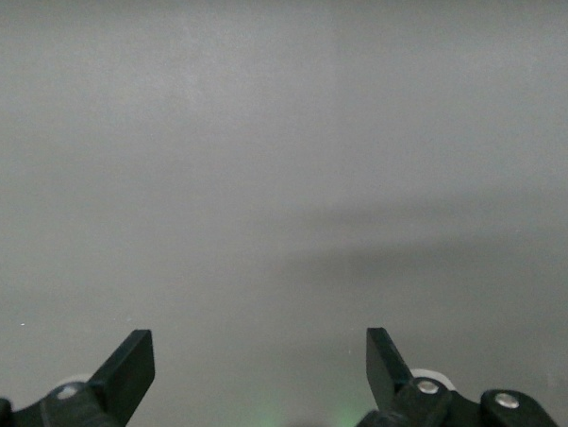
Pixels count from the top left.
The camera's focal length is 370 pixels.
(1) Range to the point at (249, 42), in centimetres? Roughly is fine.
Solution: 53 centimetres
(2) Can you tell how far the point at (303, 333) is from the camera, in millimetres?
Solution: 636 millimetres
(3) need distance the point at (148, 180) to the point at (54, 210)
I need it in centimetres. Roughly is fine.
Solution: 17 centimetres
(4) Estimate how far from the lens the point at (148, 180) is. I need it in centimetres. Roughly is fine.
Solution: 58 centimetres
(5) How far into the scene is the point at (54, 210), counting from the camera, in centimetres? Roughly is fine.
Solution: 59 centimetres
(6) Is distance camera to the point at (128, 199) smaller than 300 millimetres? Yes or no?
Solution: no
